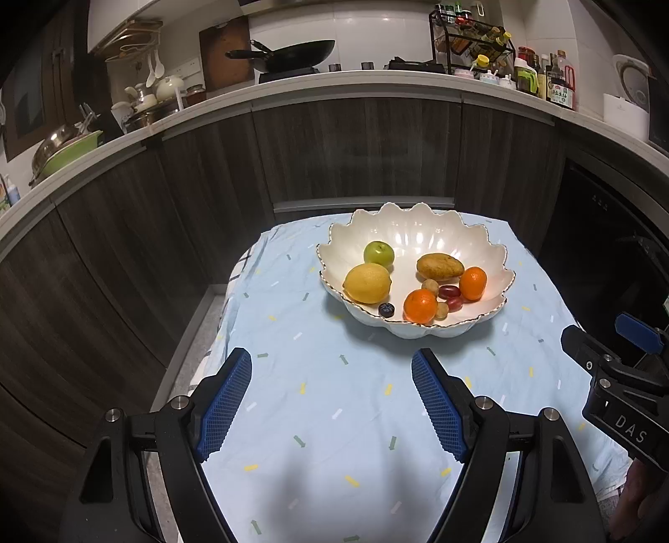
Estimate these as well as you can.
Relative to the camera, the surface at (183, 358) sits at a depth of eighty-four centimetres.
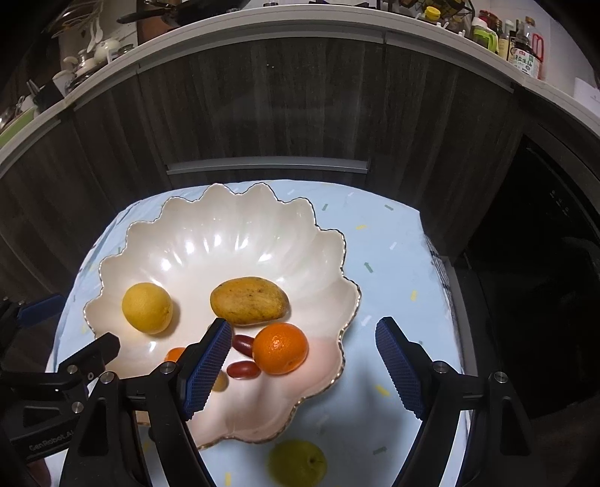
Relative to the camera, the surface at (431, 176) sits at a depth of fifty-three centimetres.
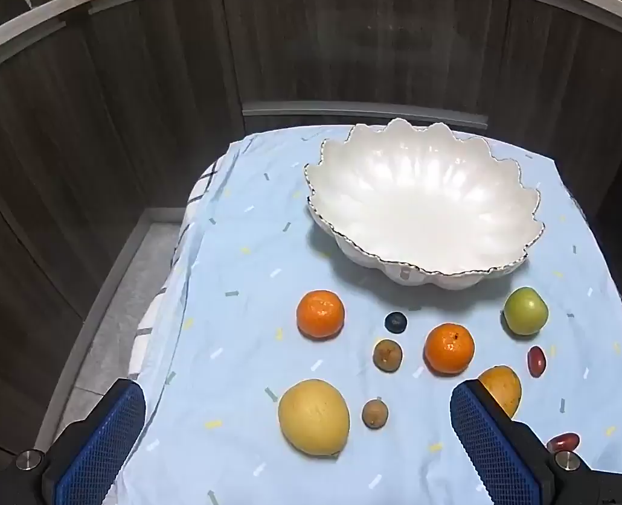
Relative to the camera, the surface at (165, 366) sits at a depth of thirty-three centimetres.
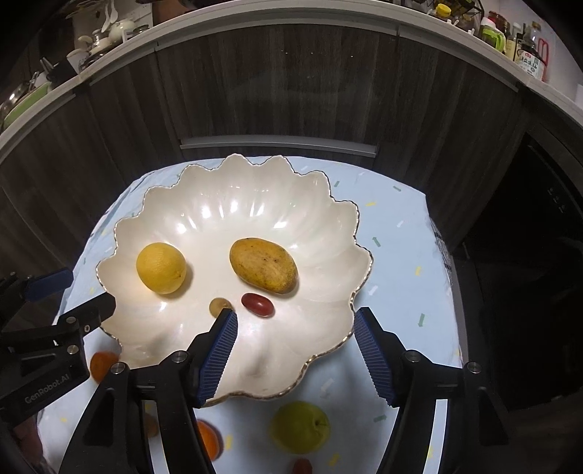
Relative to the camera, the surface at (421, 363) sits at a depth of six centimetres.
